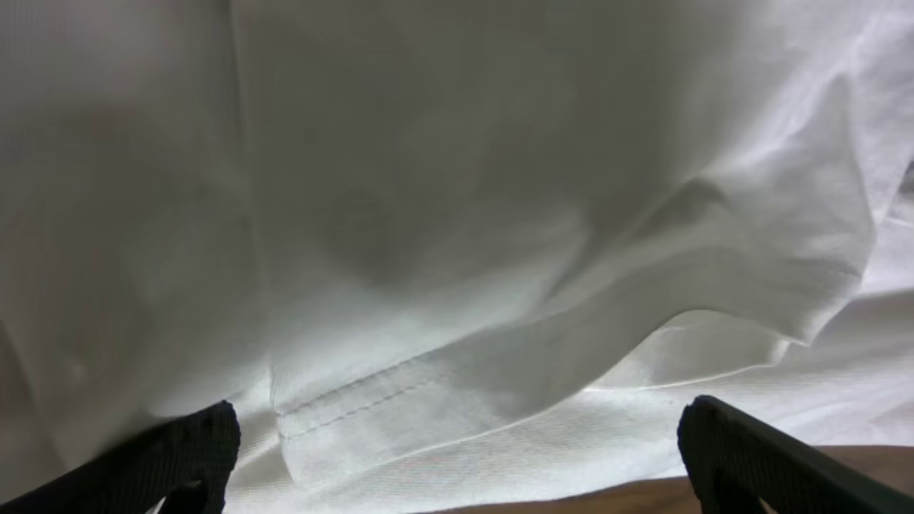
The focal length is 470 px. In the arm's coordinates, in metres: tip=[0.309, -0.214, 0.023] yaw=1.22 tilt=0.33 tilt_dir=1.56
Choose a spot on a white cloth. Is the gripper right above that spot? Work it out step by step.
White cloth: at (382, 204)
Where the gripper would land: (421, 347)
Gap right in the image: about -0.008 m
Gap up in the image: about 0.040 m
Image right, in the arm's axes = (cos(yaw), sin(yaw)) = (cos(1.22), sin(1.22)) = (0.344, 0.939)
Image up, in the arm's axes = (-sin(yaw), cos(yaw)) = (-0.939, 0.344)
Move = gap right * image right + gap up * image up = -0.008 * (0.344, 0.939) + 0.040 * (-0.939, 0.344) = (-0.040, 0.006) m
New position = tip + move = (0.309, -0.214) + (-0.040, 0.006) = (0.269, -0.208) m
Length of the move = sqrt((-0.040)^2 + 0.006^2) = 0.040 m
Lined up (within 0.02 m)? 0.040 >= 0.02, so no
